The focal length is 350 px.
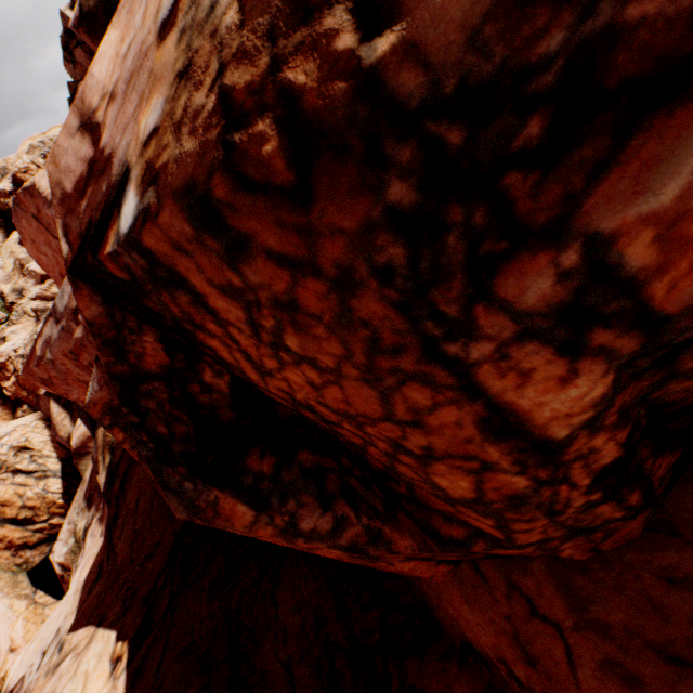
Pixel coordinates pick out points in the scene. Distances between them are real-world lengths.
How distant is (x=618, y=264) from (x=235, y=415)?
4.64 metres

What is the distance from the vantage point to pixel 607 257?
6.79 feet

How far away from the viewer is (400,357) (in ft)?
8.61

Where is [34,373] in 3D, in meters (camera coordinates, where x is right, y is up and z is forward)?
(-7.97, -0.68, 8.84)

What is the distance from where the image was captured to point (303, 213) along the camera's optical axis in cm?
213

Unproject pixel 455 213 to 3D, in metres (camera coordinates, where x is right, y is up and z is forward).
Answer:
(0.64, 0.79, 2.05)

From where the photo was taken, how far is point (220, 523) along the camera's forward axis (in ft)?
17.6

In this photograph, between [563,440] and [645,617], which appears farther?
[645,617]

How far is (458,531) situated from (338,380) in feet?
8.61

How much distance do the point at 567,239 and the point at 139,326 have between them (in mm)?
4608

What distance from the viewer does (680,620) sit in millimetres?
3615

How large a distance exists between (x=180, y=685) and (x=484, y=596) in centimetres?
698

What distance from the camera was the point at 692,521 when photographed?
3.81 m

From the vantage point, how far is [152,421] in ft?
17.2

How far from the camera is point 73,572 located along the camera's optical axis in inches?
722

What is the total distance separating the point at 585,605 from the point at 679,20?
17.6 feet

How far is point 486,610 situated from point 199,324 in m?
5.64

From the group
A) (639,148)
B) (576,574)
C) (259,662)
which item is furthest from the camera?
(259,662)

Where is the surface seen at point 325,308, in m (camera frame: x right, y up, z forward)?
(-0.15, 0.28, 2.48)

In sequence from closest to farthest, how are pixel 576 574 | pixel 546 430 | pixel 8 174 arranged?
1. pixel 546 430
2. pixel 576 574
3. pixel 8 174

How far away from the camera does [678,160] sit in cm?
187

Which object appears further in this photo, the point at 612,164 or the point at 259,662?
the point at 259,662

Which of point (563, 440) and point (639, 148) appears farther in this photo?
point (563, 440)
